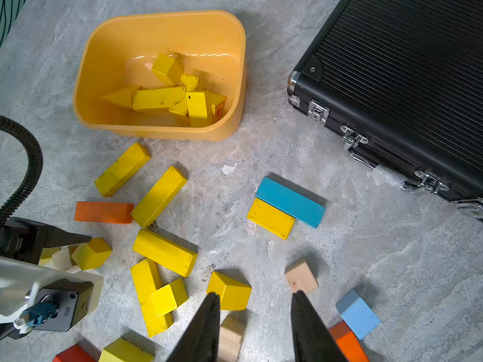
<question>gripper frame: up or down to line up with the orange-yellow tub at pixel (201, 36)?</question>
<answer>up</answer>
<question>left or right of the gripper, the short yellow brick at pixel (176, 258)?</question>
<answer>left</answer>
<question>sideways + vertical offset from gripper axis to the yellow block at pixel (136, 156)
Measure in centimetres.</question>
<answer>left 17.6; down 2.6</answer>
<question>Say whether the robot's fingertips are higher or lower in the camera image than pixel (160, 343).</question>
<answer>higher</answer>
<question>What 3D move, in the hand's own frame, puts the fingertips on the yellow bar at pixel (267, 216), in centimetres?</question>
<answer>right 2.3; down 7.7; forward 17.4</answer>
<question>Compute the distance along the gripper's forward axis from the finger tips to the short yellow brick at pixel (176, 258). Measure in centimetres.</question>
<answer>15.5</answer>
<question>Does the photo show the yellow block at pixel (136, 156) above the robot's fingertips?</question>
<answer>yes</answer>
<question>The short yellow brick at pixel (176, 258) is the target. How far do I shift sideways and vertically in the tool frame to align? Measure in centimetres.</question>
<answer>left 10.1; down 13.0</answer>
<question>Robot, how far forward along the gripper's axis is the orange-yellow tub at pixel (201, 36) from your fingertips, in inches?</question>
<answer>12.8</answer>
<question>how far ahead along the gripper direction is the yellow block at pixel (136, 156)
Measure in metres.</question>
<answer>0.246</answer>
